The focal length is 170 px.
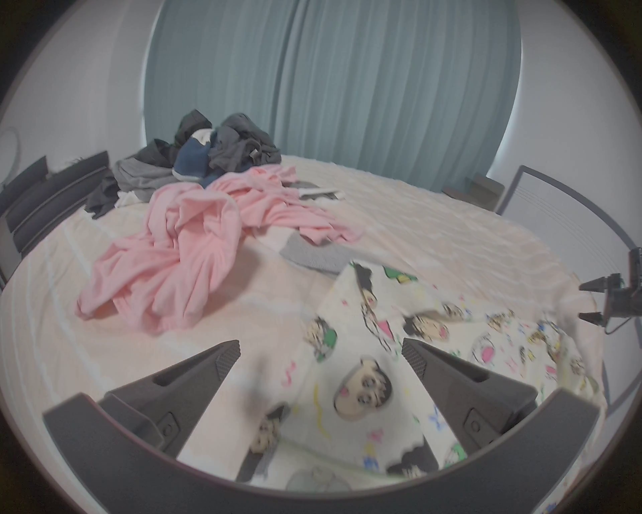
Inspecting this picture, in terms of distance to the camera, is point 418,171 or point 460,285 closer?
point 460,285

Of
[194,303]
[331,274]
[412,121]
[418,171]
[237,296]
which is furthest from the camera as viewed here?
[418,171]

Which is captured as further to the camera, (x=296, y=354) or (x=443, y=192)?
(x=443, y=192)

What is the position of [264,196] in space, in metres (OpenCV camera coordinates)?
(-0.085, -0.092, 0.249)

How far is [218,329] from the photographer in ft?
0.456

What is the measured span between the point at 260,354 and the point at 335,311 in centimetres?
8.4

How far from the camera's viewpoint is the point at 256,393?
106mm

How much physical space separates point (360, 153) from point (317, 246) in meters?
1.145

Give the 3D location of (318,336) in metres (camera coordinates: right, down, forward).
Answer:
(-0.002, 0.072, 0.149)

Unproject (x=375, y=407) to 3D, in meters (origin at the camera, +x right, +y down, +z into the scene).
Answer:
(0.043, 0.117, 0.105)

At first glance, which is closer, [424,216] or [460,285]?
[460,285]

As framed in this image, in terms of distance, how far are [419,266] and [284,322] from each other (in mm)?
227

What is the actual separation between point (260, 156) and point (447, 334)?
0.476m

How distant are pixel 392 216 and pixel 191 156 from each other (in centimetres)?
48.3

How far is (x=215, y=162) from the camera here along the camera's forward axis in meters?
0.292

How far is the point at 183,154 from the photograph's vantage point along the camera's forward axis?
0.260 meters

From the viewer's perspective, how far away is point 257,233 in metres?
0.255

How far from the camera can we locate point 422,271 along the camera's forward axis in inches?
9.97

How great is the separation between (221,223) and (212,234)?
0.016 metres

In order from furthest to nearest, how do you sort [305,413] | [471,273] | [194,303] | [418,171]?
[418,171]
[471,273]
[194,303]
[305,413]

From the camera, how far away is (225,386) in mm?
105

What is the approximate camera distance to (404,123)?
0.919m

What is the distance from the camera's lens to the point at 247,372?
117 mm
